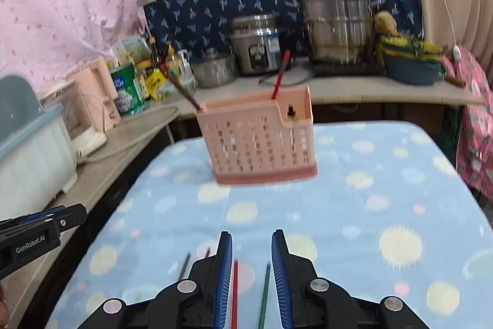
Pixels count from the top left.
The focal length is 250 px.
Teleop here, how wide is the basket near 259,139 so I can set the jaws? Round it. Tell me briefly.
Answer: 7 inches wide.
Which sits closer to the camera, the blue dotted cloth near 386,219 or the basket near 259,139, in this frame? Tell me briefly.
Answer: The blue dotted cloth is nearer.
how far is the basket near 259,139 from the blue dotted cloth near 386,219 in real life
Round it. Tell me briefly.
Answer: About 9 inches, straight-line.
